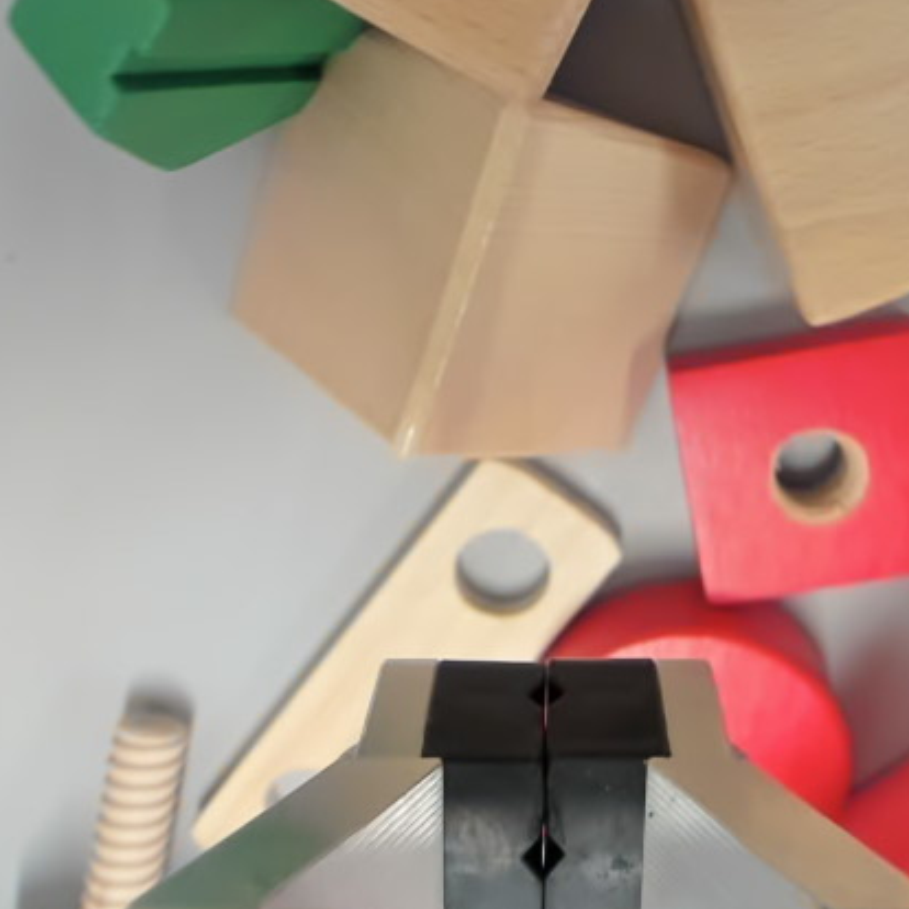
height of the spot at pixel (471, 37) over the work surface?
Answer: Around 1.7 inches
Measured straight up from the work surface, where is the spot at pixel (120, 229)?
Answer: Around 0.0 inches
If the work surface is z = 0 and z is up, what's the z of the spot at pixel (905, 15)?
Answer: Around 0.9 inches
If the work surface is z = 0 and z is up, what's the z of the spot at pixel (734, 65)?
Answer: Around 0.9 inches
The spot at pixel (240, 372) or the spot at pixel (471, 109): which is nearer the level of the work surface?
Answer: The spot at pixel (240, 372)
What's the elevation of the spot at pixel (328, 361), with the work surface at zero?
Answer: Around 0.7 inches
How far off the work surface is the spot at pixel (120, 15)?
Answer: Around 1.4 inches
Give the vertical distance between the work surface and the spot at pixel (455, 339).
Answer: Around 1.0 inches
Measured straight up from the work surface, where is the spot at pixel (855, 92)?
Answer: Around 0.9 inches
